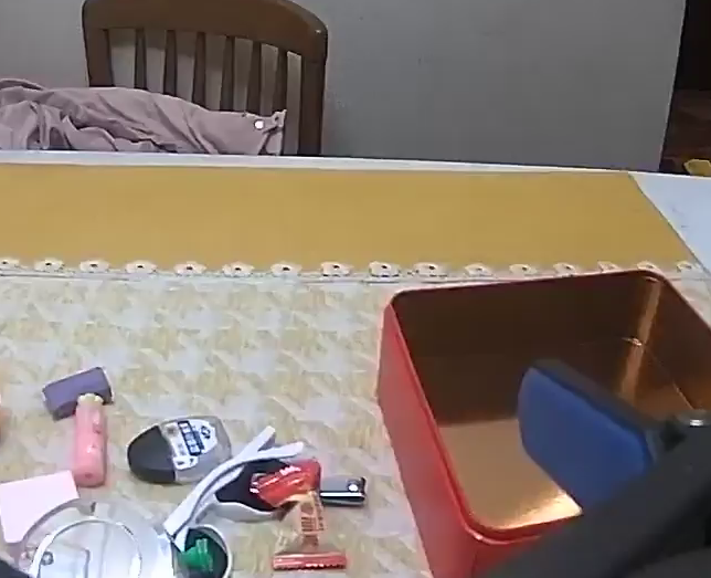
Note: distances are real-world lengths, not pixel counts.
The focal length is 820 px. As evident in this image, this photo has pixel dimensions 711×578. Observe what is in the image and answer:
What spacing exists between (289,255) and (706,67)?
299.2cm

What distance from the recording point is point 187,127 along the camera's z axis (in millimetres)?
1151

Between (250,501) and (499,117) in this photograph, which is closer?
(250,501)

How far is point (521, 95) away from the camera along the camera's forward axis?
1.444 metres

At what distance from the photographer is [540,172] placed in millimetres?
748

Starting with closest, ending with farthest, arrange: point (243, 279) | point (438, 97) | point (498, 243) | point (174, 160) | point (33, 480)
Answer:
point (33, 480) < point (243, 279) < point (498, 243) < point (174, 160) < point (438, 97)

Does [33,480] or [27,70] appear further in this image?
[27,70]

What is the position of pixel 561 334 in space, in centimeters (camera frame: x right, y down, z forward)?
(13.0, 3.0, 50.9)

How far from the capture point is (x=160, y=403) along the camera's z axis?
467 millimetres

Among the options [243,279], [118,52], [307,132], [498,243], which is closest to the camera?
[243,279]

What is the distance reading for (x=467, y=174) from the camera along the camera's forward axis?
74.0cm

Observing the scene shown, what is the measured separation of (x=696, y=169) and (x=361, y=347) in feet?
5.082

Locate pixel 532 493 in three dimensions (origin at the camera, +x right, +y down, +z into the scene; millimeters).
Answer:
(94, 109, 420)

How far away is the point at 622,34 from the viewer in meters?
1.398

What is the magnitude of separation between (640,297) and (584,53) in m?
1.031

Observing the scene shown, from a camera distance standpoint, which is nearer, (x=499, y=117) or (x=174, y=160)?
(x=174, y=160)

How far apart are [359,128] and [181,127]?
0.394m

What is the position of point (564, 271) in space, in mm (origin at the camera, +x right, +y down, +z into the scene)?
(159, -11, 611)

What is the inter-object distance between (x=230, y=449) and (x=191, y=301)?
0.151m

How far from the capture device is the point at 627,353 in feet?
1.687

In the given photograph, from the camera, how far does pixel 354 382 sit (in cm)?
49.7

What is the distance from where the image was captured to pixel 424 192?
0.708m

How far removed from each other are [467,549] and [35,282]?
1.229 feet
